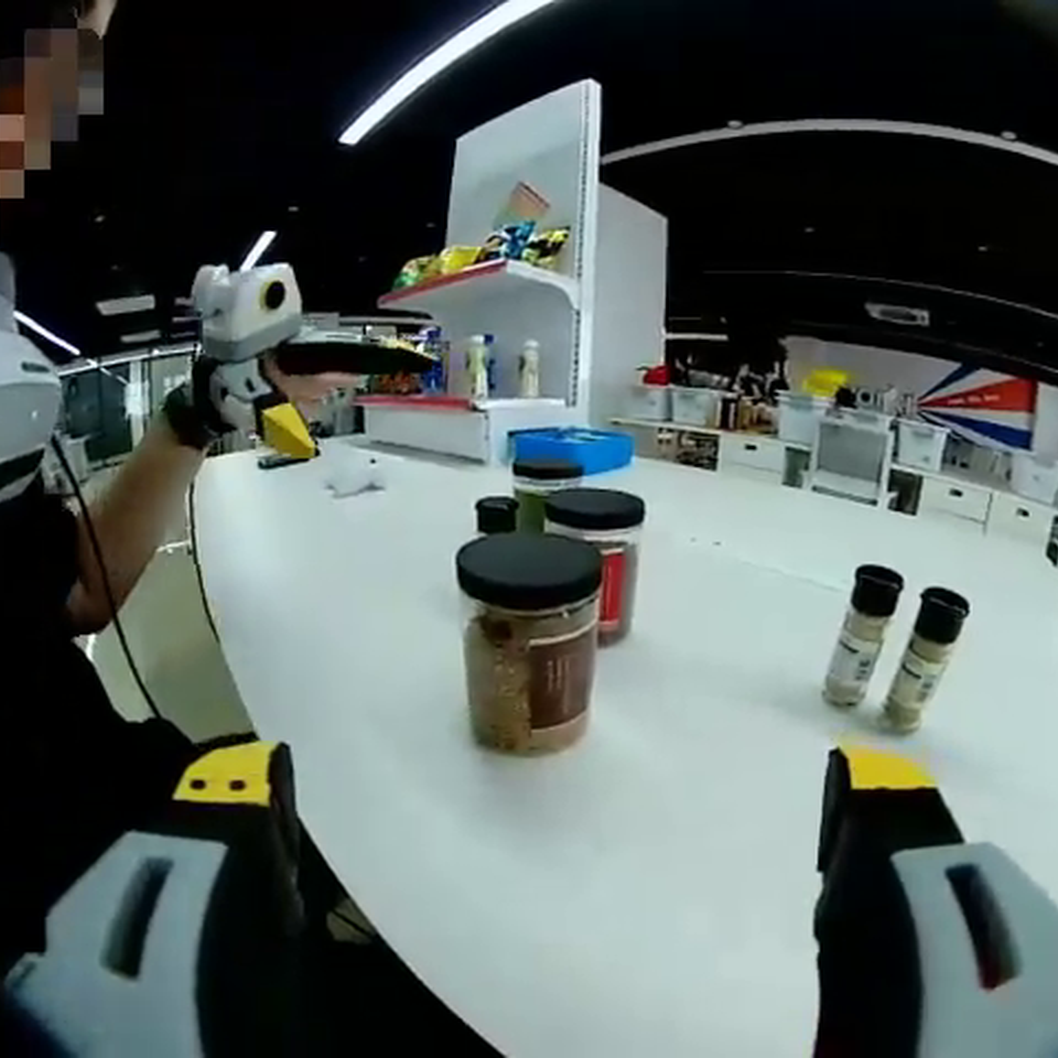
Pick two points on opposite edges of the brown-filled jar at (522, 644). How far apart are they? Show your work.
Actual size: about 7.5 cm
Edges: (466, 644), (596, 644)
Apparent size = 596 - 466 = 130 px
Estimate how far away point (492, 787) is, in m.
0.24
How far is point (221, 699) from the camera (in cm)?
126.9
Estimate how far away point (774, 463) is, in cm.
233.2
